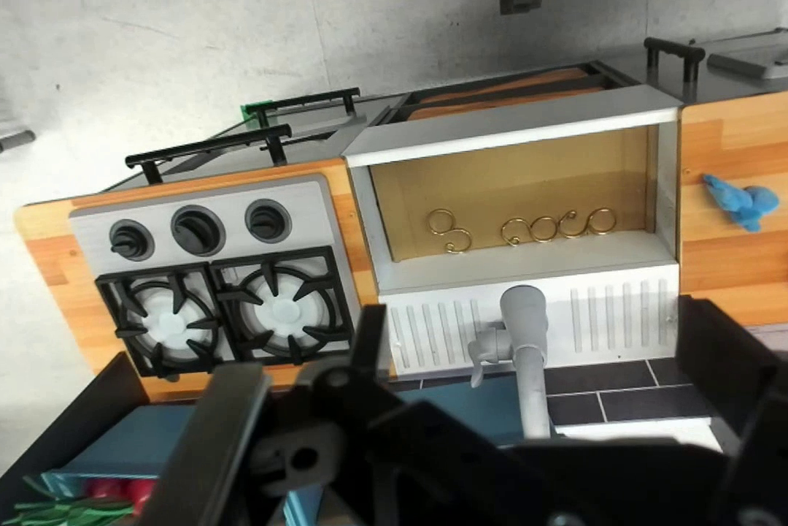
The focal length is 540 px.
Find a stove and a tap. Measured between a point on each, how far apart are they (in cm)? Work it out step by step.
Stove: pixel (201, 241), depth ≈ 57.8 cm
Tap: pixel (525, 329), depth ≈ 59.5 cm
Offset in the image plane ≈ 36.6 cm
Depth offset = 59.5 - 57.8 = 1.7 cm
Distance = √(offset in the image plane² + depth offset²) = √(36.6² + 1.7²) = 36.6 cm
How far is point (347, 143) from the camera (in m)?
0.640
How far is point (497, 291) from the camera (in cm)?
62.0
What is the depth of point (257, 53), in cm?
111.3
